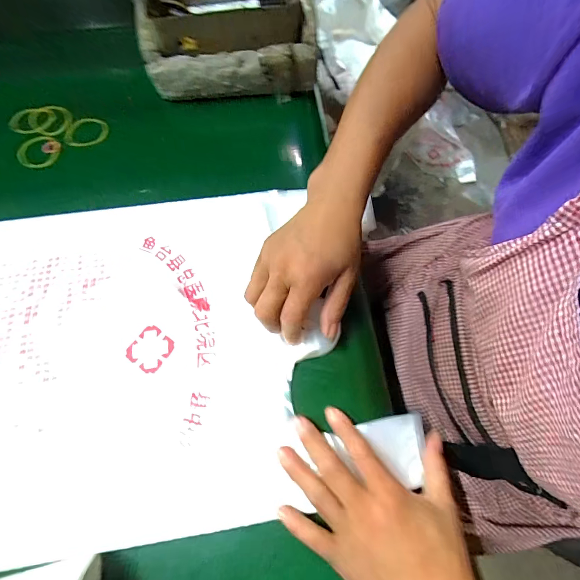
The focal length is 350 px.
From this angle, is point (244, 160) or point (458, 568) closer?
point (458, 568)

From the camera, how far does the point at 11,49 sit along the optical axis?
48.8 centimetres

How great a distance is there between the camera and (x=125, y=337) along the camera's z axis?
327 millimetres

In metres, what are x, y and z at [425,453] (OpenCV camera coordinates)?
(0.113, 0.135, 0.279)

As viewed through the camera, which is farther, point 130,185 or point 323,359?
point 130,185

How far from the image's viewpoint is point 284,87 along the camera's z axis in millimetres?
421

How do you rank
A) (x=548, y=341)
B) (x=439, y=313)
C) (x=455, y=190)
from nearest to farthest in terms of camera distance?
(x=548, y=341), (x=439, y=313), (x=455, y=190)

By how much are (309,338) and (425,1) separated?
0.290 metres

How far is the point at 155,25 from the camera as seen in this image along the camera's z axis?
38.5 cm

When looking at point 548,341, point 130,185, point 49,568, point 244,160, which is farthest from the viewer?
point 130,185

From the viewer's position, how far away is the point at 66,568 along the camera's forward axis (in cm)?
26.4

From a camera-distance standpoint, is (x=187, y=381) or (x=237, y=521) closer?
(x=237, y=521)

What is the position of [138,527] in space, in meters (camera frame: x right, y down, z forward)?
(-0.117, 0.185, 0.278)

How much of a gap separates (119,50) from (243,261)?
0.406 metres

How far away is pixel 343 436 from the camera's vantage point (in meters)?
0.282

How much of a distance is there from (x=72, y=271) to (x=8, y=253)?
0.217 feet

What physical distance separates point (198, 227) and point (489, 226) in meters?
0.329

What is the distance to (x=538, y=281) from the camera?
21.2 centimetres

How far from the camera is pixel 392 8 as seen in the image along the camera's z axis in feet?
4.205

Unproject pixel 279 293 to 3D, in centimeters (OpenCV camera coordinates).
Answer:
(-0.8, 0.3, 28.1)

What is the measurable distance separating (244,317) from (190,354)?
58 mm

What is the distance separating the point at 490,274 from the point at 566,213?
2.74 inches

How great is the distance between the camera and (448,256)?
0.381 meters
